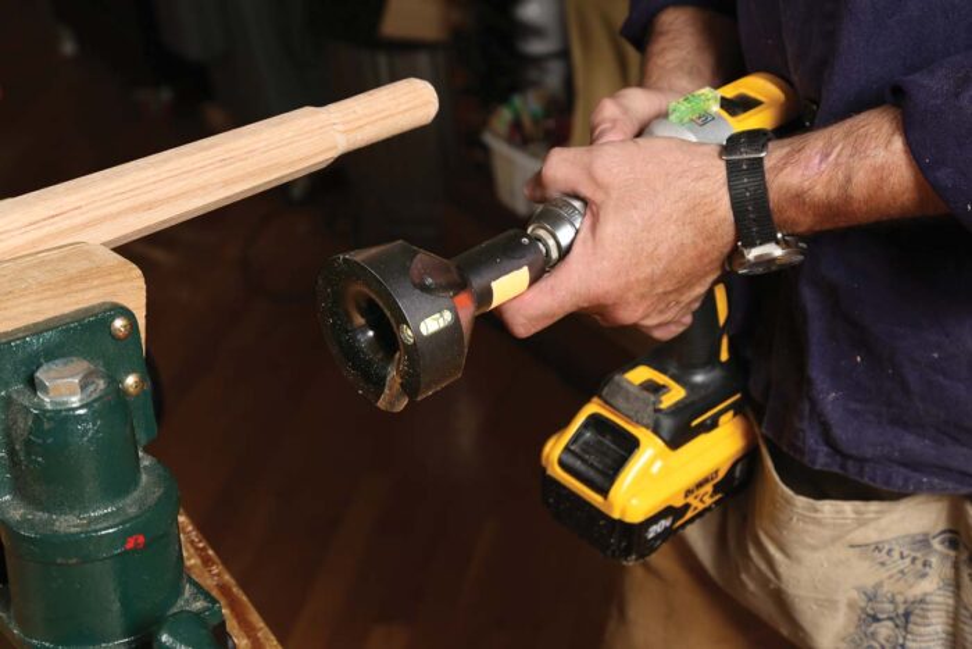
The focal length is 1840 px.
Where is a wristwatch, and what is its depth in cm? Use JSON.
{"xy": [754, 209], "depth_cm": 92.7}
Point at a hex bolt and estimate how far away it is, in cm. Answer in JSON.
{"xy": [68, 382], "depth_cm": 74.9}
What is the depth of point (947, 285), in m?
0.940
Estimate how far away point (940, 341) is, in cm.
94.3
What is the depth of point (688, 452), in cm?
106.2
